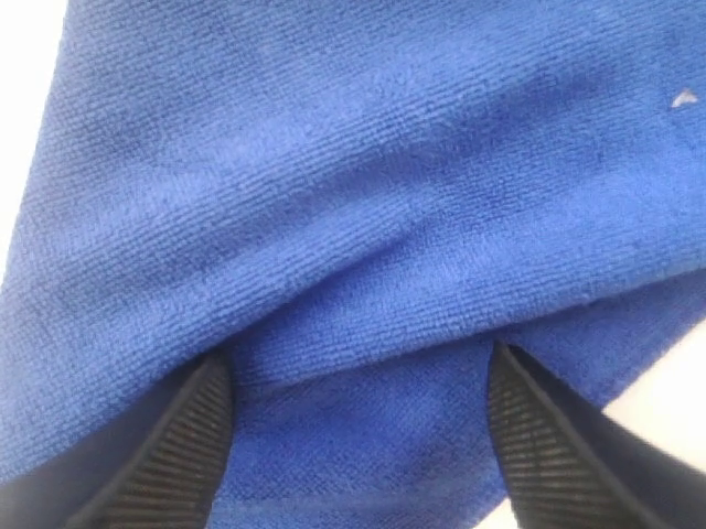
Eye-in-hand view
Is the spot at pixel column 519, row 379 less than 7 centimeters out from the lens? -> No
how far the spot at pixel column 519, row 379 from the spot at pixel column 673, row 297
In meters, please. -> Around 0.055 meters
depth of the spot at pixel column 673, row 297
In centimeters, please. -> Around 12.8 centimeters
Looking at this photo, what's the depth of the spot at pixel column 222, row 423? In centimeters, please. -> Around 11.0 centimeters
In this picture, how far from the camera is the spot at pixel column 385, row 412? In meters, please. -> Around 0.125 meters
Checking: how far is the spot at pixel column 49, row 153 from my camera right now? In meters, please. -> Around 0.104 meters
